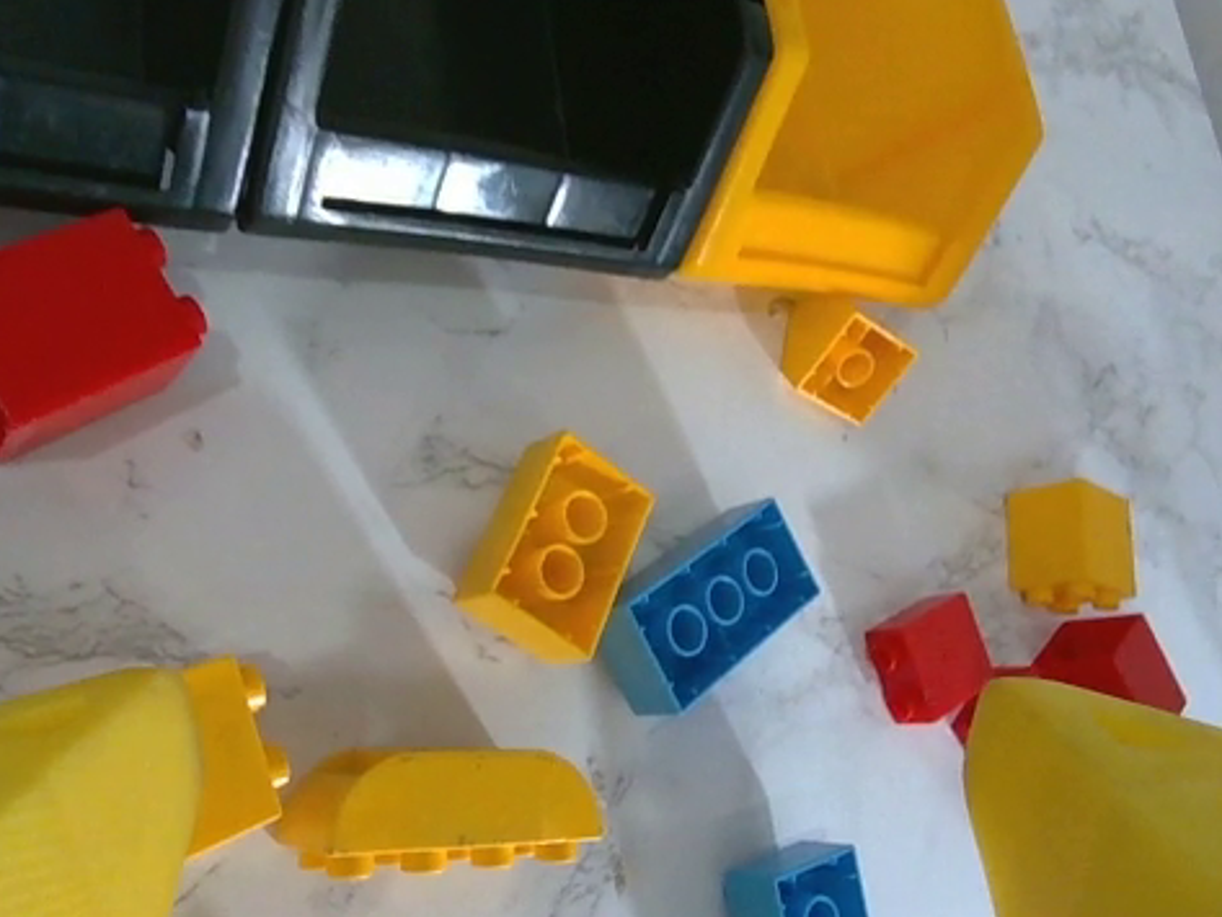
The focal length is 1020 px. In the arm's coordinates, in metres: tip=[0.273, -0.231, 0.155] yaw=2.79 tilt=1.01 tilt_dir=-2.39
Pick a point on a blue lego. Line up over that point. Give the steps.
Blue lego: at (706, 603)
Where the gripper would land: (225, 741)
Gap right in the picture ≈ 0.124 m
Gap up in the picture ≈ 0.038 m
Picture right, in the arm's axes = (cos(yaw), sin(yaw)) = (cos(2.79), sin(2.79)) = (-0.939, 0.344)
Picture up, in the arm's axes = (-sin(yaw), cos(yaw)) = (-0.344, -0.939)
Move = gap right · picture right + gap up · picture up = 0.124 · (-0.939, 0.344) + 0.038 · (-0.344, -0.939) = (-0.130, 0.007) m
Goal = tip + move = (0.273, -0.231) + (-0.130, 0.007) = (0.143, -0.224) m
Length of the move = √((-0.130)² + 0.007²) = 0.130 m
Lined up to begin with (within 0.02 m)? 0.130 ≥ 0.02, so no
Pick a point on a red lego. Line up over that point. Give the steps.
Red lego: at (55, 326)
Where the gripper would land: (225, 741)
Gap right in the picture ≈ -0.041 m
Gap up in the picture ≈ 0.071 m
Picture right, in the arm's axes = (cos(yaw), sin(yaw)) = (cos(2.79), sin(2.79)) = (-0.939, 0.344)
Picture up, in the arm's axes = (-sin(yaw), cos(yaw)) = (-0.344, -0.939)
Move = gap right · picture right + gap up · picture up = -0.041 · (-0.939, 0.344) + 0.071 · (-0.344, -0.939) = (0.014, -0.081) m
Goal = tip + move = (0.273, -0.231) + (0.014, -0.081) = (0.287, -0.312) m
Length of the move = √(0.014² + (-0.081)²) = 0.082 m
Lined up to begin with (within 0.02 m)? 0.082 ≥ 0.02, so no
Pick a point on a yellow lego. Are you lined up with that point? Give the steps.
Yellow lego: at (543, 572)
Where the gripper would land: (225, 741)
Gap right in the picture ≈ 0.077 m
Gap up in the picture ≈ 0.042 m
Picture right, in the arm's axes = (cos(yaw), sin(yaw)) = (cos(2.79), sin(2.79)) = (-0.939, 0.344)
Picture up, in the arm's axes = (-sin(yaw), cos(yaw)) = (-0.344, -0.939)
Move = gap right · picture right + gap up · picture up = 0.077 · (-0.939, 0.344) + 0.042 · (-0.344, -0.939) = (-0.087, -0.013) m
Goal = tip + move = (0.273, -0.231) + (-0.087, -0.013) = (0.186, -0.244) m
Length of the move = √((-0.087)² + (-0.013)²) = 0.088 m
Lined up (within 0.02 m)? 0.088 ≥ 0.02, so no
